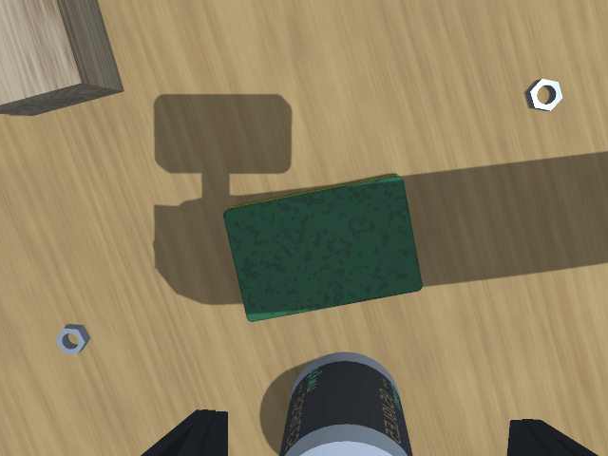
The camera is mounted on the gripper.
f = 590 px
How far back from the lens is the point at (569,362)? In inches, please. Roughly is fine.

14 inches

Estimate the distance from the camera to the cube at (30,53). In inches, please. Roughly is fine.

11 inches

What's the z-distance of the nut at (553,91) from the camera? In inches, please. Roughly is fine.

13 inches

